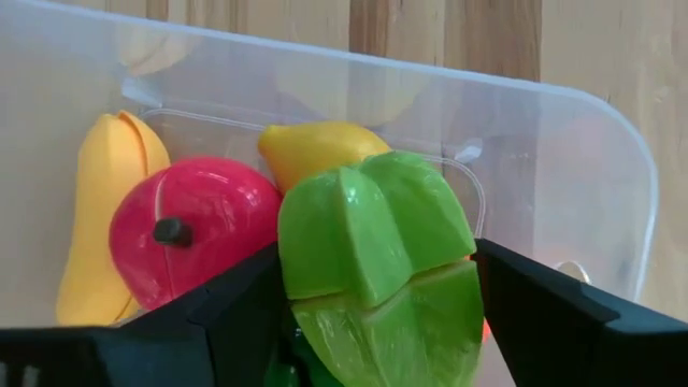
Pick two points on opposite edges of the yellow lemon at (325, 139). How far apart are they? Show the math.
Physical size ≈ 3.6 cm
Endpoints: (266, 164), (359, 126)
Size in the image = sqrt((359 - 266)^2 + (164 - 126)^2) = 100 px
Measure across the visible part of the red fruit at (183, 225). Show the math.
Physical size ≈ 5.6 cm
Endpoints: (115, 265), (265, 179)
Size in the image = sqrt((265 - 115)^2 + (265 - 179)^2) = 173 px
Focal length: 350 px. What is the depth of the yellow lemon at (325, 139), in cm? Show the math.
Depth = focal length * physical size / size in the image = 350 * 3.6 / 100 = 12.6 cm
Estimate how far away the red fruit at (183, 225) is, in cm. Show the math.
Depth = focal length * physical size / size in the image = 350 * 5.6 / 173 = 11.3 cm
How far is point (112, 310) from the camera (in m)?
0.13
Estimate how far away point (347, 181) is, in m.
0.08
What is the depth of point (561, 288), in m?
0.07
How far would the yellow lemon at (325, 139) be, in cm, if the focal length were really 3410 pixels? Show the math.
Depth = focal length * physical size / size in the image = 3410 * 3.6 / 100 = 122.8 cm
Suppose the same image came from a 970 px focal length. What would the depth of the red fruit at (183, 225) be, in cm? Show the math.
Depth = focal length * physical size / size in the image = 970 * 5.6 / 173 = 31.4 cm
